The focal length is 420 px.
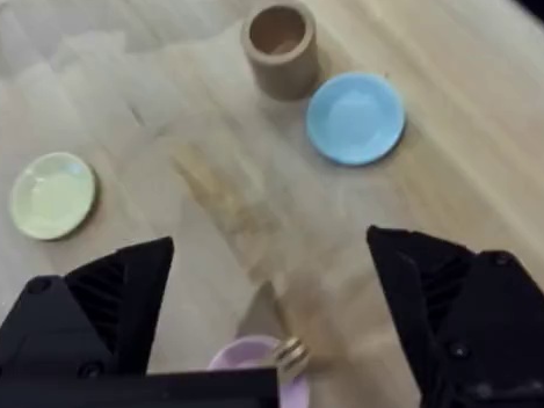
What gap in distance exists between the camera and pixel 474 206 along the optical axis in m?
0.332

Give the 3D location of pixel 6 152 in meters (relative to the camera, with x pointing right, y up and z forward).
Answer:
(-0.256, 0.050, 0.405)

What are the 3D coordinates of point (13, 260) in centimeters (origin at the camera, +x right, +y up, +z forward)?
(-23.1, -5.0, 37.6)

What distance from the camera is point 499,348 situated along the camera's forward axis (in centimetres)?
10.9

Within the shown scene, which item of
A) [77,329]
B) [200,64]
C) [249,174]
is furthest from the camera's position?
[200,64]

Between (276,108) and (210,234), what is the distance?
0.125m

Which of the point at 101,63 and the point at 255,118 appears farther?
the point at 101,63

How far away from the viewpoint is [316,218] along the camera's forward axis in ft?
1.138

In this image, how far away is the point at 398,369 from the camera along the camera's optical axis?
313mm

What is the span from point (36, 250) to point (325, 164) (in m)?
0.266

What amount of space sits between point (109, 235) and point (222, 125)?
138 mm

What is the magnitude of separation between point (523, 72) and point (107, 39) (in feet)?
1.250

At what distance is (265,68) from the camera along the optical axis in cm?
33.1

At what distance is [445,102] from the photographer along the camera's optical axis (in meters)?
0.353

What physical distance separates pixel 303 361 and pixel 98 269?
20.7 cm

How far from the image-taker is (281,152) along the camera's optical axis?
36.4cm

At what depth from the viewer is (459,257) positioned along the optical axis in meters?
0.145

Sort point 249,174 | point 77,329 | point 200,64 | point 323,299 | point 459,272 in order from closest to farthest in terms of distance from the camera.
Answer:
1. point 77,329
2. point 459,272
3. point 323,299
4. point 249,174
5. point 200,64

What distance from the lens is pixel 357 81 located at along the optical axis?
35.8 centimetres

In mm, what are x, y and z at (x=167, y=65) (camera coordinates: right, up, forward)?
(-99, 132, 401)

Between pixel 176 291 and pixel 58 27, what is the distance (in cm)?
30.4

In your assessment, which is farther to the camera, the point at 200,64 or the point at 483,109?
the point at 200,64

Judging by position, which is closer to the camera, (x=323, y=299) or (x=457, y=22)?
(x=323, y=299)
